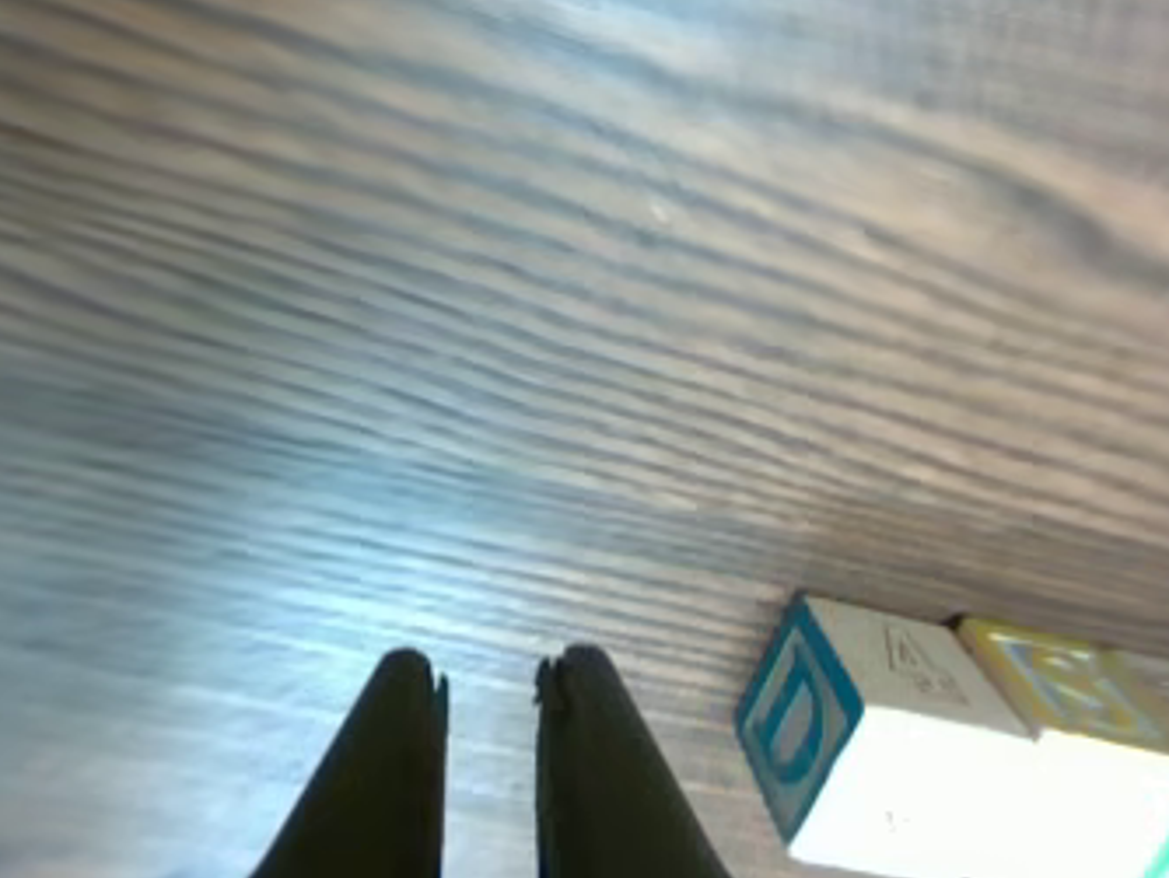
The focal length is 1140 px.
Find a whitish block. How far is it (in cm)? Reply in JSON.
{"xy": [880, 736], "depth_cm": 16.9}
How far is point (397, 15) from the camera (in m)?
0.153
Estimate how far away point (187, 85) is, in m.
0.153
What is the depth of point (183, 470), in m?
0.175
